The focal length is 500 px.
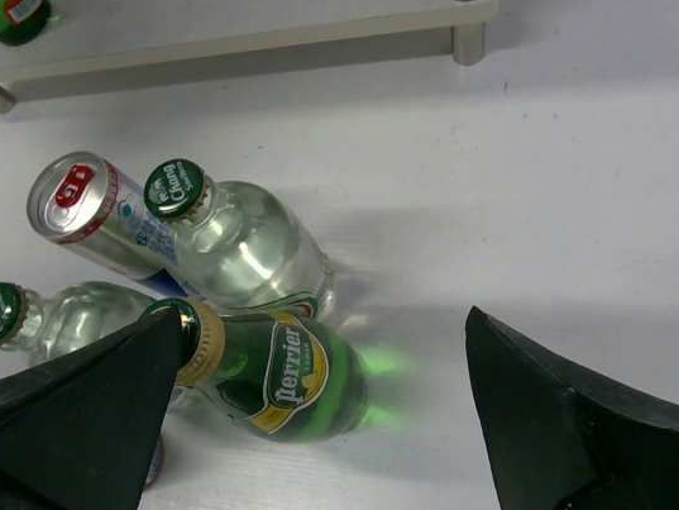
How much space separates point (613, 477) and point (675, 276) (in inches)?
11.14

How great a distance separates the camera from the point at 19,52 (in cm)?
42.4

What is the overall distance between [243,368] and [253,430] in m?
0.049

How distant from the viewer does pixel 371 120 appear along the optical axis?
389 millimetres

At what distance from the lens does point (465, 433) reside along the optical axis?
29.7 centimetres

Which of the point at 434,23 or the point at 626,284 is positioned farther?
the point at 434,23

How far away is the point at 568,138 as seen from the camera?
1.128 ft

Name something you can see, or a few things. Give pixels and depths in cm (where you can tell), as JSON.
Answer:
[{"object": "tabletop", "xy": [582, 187], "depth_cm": 33.0}, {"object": "shelf", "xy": [240, 18], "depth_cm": 37.1}, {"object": "can", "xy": [95, 215], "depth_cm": 25.2}, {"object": "clear bottle", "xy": [234, 233]}]

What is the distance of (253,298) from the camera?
247mm

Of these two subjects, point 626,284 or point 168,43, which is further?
point 168,43

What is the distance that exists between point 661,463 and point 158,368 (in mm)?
115

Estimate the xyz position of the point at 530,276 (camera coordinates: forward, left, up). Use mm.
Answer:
(319, -123, -14)

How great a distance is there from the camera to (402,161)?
0.370 meters

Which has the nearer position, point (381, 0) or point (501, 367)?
point (501, 367)

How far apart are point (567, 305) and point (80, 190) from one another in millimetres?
289

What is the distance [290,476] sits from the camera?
0.313 metres

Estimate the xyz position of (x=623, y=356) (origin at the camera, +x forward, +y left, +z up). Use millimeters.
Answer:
(289, -167, -60)

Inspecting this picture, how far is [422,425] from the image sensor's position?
11.96 inches
